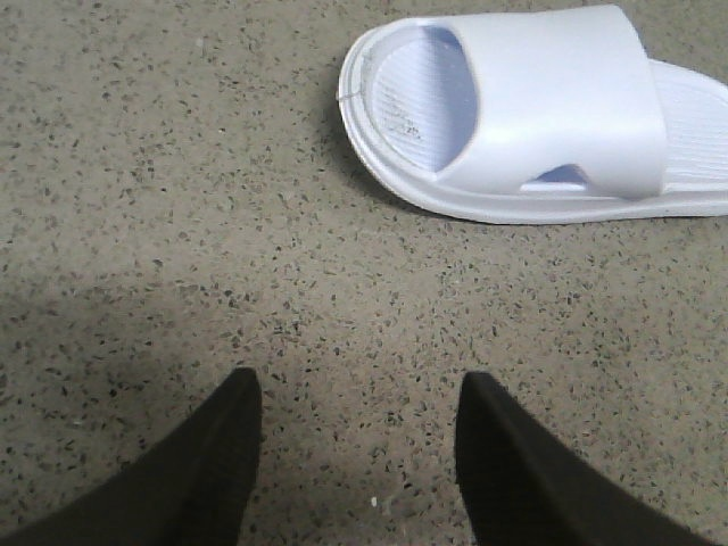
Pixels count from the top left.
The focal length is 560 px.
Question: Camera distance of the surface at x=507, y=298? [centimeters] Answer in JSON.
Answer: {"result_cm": 24.0}

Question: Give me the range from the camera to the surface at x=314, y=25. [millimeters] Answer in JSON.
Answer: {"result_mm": 260}

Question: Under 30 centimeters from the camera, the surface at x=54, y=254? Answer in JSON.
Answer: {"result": true}

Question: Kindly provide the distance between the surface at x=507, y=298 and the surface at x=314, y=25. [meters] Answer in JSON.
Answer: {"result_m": 0.152}

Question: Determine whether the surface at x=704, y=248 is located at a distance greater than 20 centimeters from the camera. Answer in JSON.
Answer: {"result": true}

